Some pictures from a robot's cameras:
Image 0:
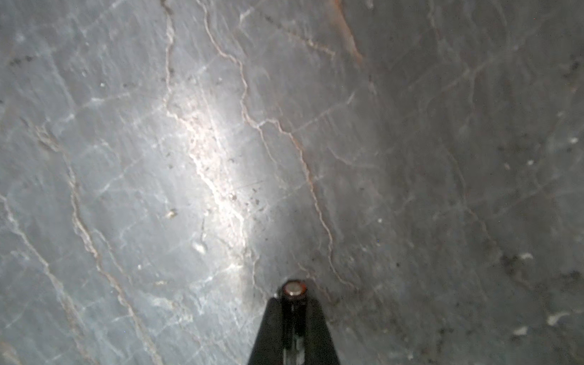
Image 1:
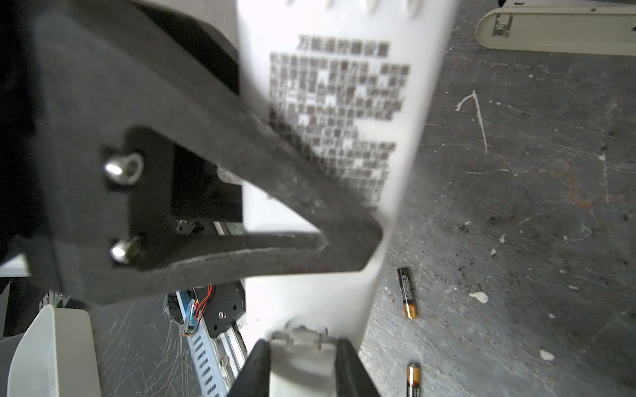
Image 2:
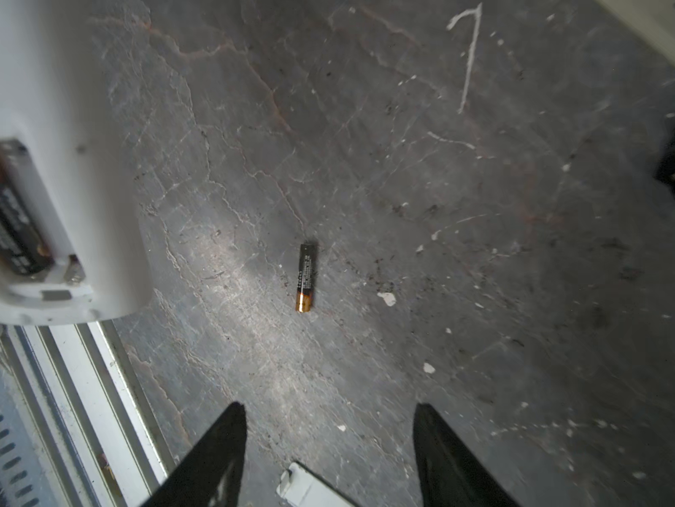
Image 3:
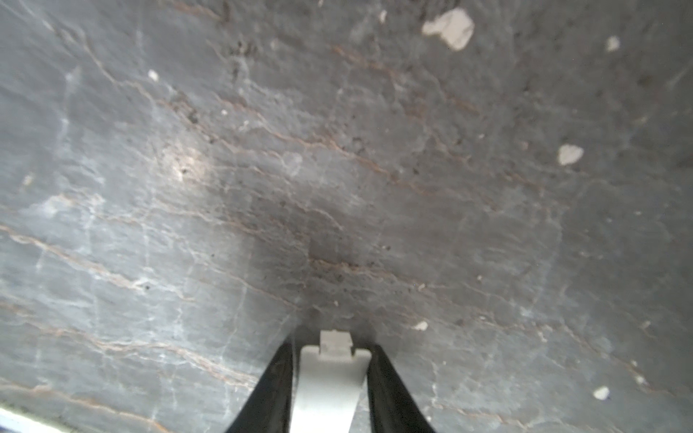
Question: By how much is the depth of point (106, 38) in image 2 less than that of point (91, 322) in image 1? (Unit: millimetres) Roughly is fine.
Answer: 260 mm

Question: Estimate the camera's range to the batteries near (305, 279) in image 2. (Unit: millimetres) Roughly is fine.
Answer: approximately 194 mm

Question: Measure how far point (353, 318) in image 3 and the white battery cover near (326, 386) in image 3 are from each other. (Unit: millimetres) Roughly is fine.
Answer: approximately 27 mm

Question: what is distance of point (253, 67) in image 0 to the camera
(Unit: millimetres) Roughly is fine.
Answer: approximately 82 mm

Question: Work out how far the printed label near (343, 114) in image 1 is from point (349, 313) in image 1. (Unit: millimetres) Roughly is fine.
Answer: approximately 62 mm

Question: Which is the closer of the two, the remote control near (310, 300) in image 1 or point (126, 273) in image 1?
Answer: point (126, 273) in image 1

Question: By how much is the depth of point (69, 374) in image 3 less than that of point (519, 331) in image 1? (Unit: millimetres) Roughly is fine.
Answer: 112 mm

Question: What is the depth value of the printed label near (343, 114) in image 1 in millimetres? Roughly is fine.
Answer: approximately 60 mm

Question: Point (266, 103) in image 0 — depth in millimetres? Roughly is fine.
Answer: approximately 84 mm

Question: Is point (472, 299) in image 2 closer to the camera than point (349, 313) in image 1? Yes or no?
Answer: no

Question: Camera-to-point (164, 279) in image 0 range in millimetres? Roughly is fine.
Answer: approximately 102 mm

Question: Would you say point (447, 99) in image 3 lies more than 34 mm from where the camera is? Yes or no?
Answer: yes

